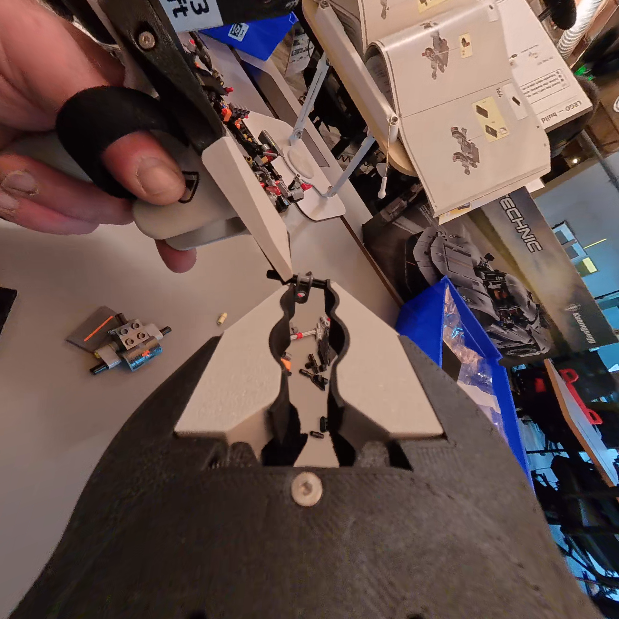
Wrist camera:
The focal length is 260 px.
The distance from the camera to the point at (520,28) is 15 inches.
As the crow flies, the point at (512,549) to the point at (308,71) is 106 inches.
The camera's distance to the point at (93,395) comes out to 7 inches.
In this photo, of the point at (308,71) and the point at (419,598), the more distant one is the point at (308,71).
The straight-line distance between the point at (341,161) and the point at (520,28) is 79 inches.
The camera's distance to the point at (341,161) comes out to 86 inches.
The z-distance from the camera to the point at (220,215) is 5 inches.
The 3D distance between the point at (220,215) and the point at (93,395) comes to 6 inches.
